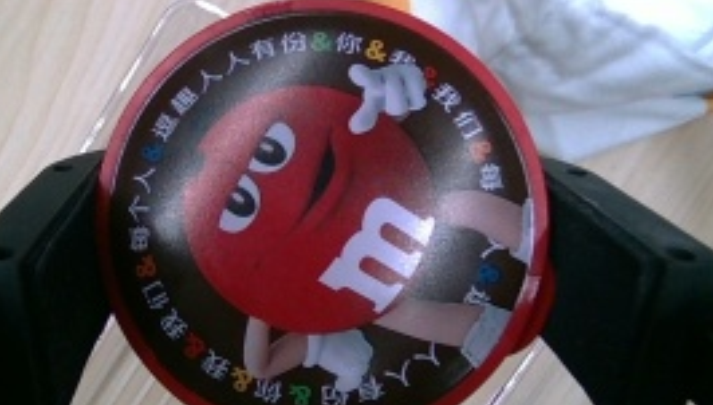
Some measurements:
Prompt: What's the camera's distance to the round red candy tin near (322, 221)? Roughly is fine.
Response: 3 in.

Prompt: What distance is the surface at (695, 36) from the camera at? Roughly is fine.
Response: 9 in.

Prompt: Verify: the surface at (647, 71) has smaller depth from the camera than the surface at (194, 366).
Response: No.

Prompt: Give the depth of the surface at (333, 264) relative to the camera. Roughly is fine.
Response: 3 in.

